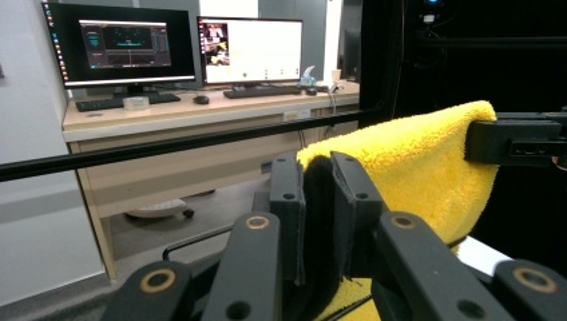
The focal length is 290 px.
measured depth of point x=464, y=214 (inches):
6.8
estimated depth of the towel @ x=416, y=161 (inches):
5.5
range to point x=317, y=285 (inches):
3.6
